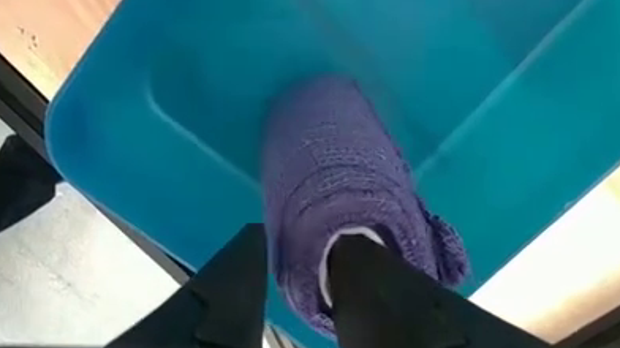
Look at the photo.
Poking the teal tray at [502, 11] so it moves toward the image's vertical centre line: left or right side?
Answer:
Right.
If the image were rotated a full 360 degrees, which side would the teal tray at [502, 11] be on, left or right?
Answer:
Right.
